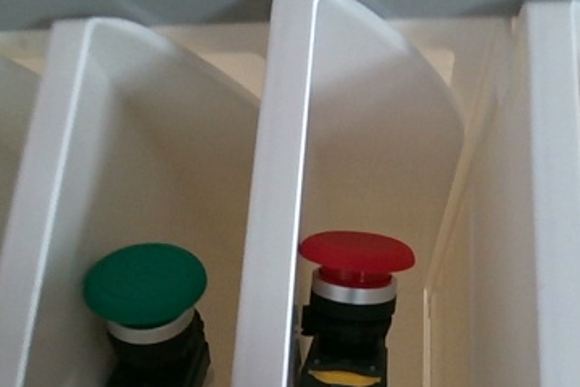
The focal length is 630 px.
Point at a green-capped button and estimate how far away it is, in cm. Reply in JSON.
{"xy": [144, 286], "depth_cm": 19.6}
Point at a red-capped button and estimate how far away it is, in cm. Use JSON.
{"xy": [358, 258], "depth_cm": 20.1}
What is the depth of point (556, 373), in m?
0.135
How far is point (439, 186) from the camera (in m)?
0.244
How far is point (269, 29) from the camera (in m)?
0.169
